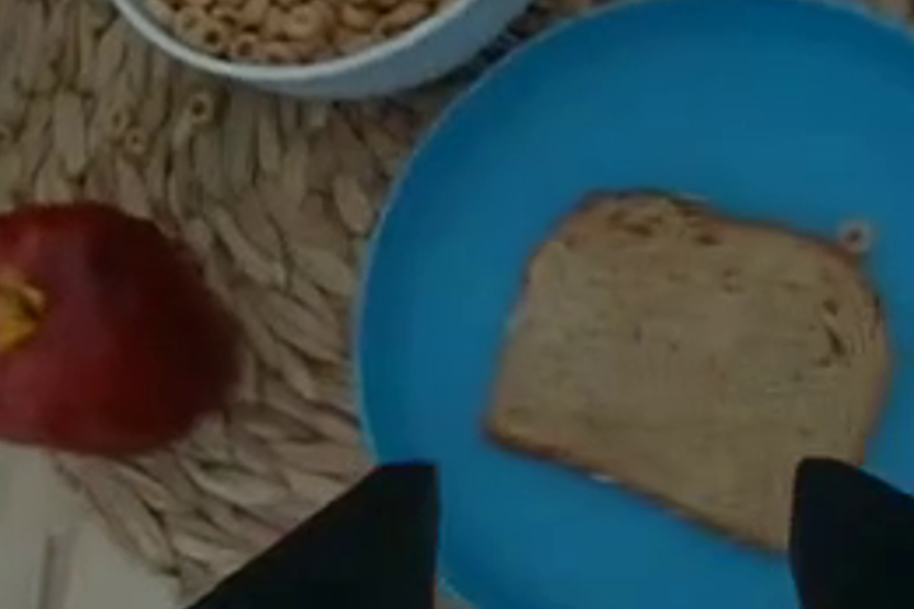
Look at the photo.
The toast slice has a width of 11 centimetres.
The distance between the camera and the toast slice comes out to 33 centimetres.
